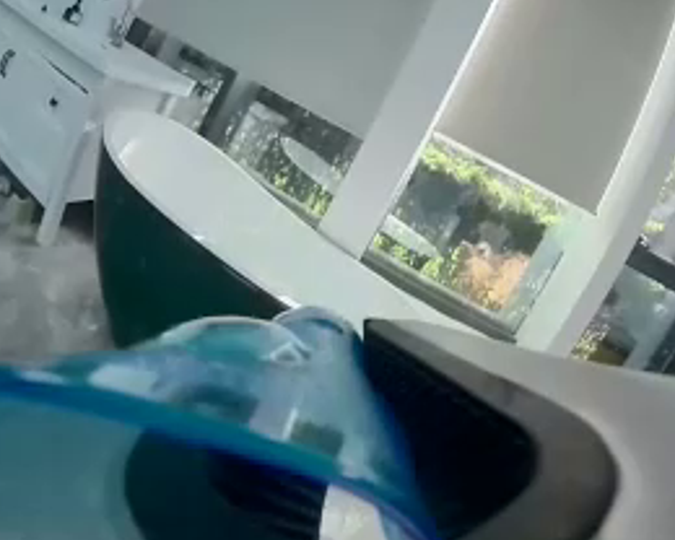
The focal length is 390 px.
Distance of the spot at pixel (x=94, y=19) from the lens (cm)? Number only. 147.0
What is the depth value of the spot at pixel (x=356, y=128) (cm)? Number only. 160.3
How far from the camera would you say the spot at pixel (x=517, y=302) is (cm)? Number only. 184.9
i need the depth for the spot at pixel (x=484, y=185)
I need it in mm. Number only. 1742
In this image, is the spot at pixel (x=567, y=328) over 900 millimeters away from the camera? Yes
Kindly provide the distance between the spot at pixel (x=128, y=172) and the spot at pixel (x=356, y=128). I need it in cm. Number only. 99.7
